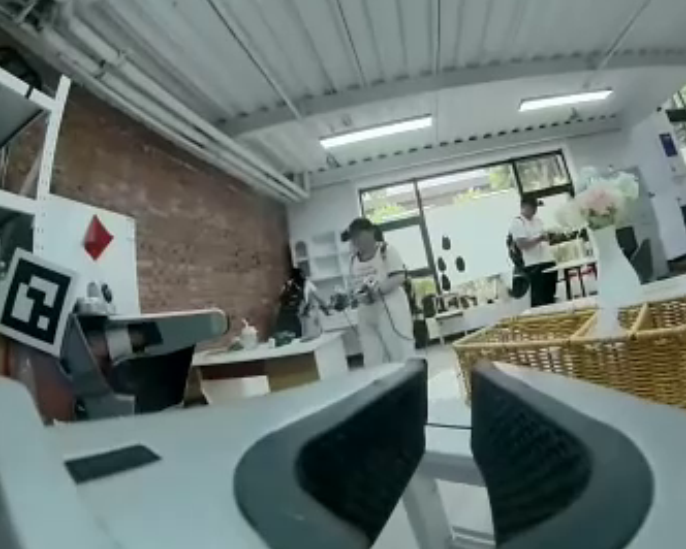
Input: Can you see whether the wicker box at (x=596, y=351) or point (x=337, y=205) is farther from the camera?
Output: point (x=337, y=205)
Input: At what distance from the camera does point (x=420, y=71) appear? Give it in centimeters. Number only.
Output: 256.4
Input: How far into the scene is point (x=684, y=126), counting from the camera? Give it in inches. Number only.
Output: 108.2
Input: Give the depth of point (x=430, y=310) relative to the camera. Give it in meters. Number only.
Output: 4.649
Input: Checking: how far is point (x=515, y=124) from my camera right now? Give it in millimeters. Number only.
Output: 3785
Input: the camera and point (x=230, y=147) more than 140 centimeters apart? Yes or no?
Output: Yes.
